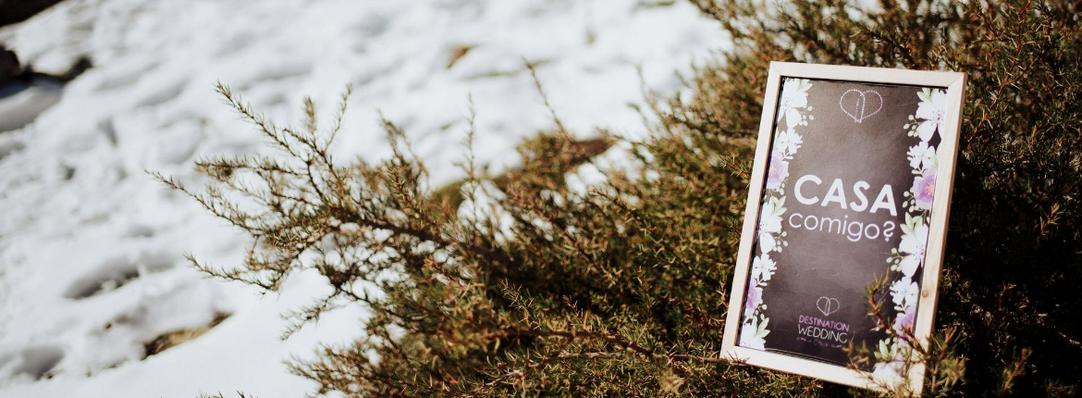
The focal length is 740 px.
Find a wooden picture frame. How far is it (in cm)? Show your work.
Location: (931, 220)
Opposite edges: (795, 373), (890, 71)
Size in the image = √((890 - 795)² + (373 - 71)²) = 317 px
Physical size ≈ 43.2 cm
Depth = focal length × physical size / size in the image = 740 × 43.2 / 317 = 100.8 cm
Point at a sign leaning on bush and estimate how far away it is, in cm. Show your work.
Location: (845, 222)
Opposite edges: (819, 378), (874, 69)
Size in the image = √((874 - 819)² + (378 - 69)²) = 314 px
Physical size ≈ 42.8 cm
Depth = focal length × physical size / size in the image = 740 × 42.8 / 314 = 100.9 cm
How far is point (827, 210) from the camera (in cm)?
102.1
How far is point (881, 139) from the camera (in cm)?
100.7
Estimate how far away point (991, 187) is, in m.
1.076
